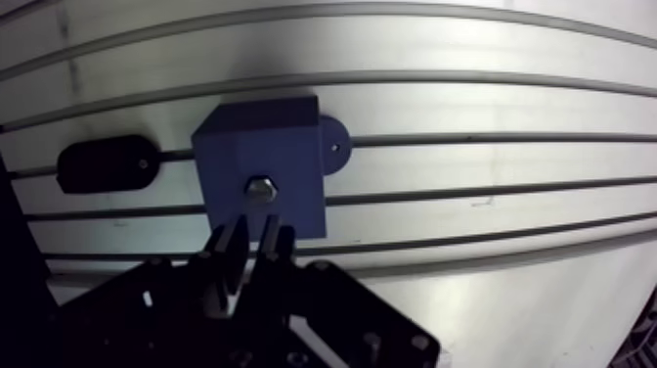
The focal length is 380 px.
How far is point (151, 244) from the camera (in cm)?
32.2
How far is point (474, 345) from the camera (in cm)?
39.3
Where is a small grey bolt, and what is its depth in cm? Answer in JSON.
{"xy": [261, 191], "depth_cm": 21.8}
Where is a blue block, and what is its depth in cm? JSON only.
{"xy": [256, 139], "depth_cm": 20.6}
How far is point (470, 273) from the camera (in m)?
0.338
